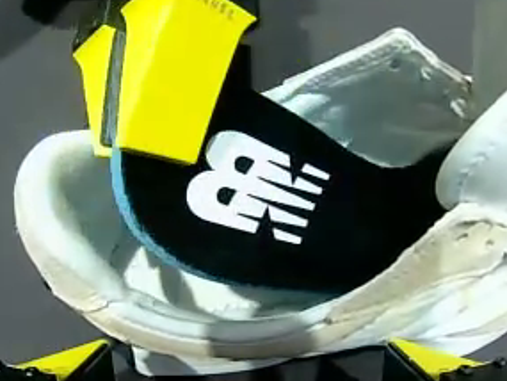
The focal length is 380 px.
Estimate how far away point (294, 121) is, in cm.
11.0
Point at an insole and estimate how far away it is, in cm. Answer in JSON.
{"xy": [278, 210], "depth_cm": 10.7}
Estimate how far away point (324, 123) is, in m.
0.13
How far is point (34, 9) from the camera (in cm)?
30.2
